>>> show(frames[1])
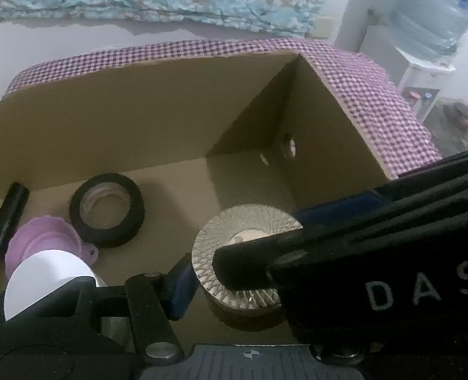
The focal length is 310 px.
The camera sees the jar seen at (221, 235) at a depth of 5.2 inches.
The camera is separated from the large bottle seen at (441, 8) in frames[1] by 24.0 inches.
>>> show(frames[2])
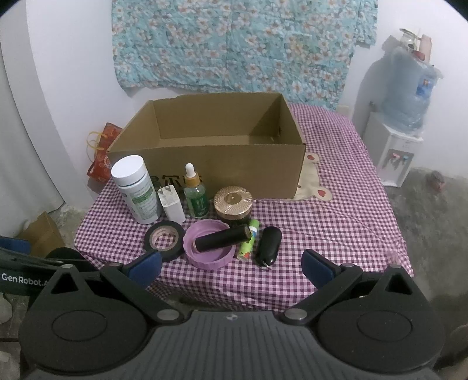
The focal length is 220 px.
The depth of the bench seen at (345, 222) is 12.5 inches.
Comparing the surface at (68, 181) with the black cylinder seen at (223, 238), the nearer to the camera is the black cylinder seen at (223, 238).
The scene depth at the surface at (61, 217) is 37.7 inches.
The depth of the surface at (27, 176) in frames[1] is 9.2 inches.
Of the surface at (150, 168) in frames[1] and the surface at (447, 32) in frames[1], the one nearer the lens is the surface at (150, 168) in frames[1].
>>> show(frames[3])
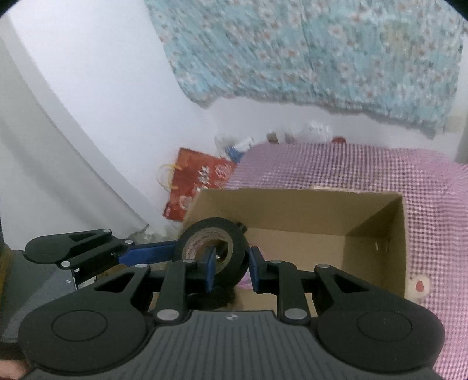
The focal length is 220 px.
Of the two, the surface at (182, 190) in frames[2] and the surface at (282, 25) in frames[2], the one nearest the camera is the surface at (182, 190) in frames[2].
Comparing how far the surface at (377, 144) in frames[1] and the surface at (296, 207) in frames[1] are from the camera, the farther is the surface at (377, 144) in frames[1].
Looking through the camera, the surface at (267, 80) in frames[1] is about 9.2 inches away.
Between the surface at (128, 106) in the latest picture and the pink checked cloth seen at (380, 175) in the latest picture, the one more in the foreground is the pink checked cloth seen at (380, 175) in the latest picture.
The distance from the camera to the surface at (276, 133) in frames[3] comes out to 41.3 inches.
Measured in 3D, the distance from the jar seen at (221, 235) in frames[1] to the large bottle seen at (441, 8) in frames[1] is 36.5 inches.
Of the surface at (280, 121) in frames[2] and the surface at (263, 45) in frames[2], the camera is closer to the surface at (280, 121) in frames[2].
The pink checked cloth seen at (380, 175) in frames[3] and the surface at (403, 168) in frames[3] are 2.2 inches apart.
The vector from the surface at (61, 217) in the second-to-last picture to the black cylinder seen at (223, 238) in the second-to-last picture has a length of 46.3 inches.
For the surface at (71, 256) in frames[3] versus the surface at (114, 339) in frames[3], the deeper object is the surface at (71, 256) in frames[3].
